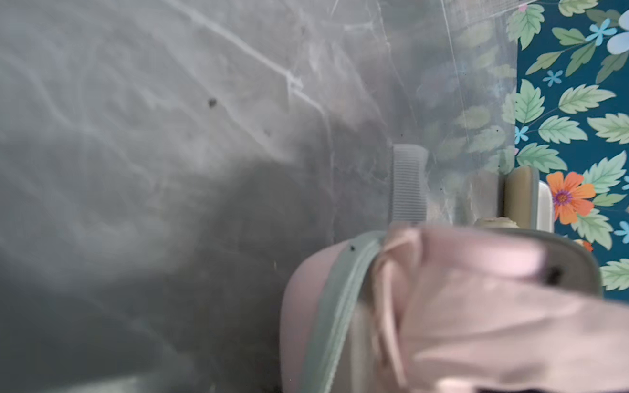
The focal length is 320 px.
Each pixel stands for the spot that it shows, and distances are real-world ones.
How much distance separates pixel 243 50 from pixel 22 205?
7.2cm

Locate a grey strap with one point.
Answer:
(408,184)

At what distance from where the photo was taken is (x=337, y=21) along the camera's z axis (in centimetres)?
15.0

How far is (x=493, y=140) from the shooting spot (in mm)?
433

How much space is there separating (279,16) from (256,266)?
8.4cm

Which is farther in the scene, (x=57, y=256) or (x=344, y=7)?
(x=344, y=7)

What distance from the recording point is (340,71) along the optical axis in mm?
149

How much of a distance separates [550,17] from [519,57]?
7.3 centimetres

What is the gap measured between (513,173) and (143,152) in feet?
1.696

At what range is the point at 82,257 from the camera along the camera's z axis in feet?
0.220

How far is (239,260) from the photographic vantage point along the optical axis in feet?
0.329

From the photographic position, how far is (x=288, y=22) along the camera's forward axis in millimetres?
123

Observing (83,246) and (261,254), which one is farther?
(261,254)

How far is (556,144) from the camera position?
622mm

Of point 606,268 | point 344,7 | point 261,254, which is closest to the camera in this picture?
point 261,254

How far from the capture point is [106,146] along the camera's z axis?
72 millimetres

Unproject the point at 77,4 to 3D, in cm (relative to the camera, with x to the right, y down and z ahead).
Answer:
(-5.1, -3.8, 6.9)

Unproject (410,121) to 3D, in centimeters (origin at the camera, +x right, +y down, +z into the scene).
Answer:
(6.2, -4.5, 21.6)
